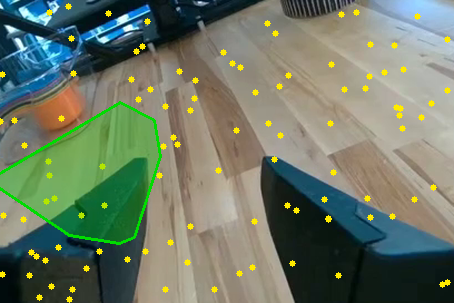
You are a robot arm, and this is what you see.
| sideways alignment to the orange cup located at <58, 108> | Left by 0.18m. |
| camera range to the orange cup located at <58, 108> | 0.52m. |
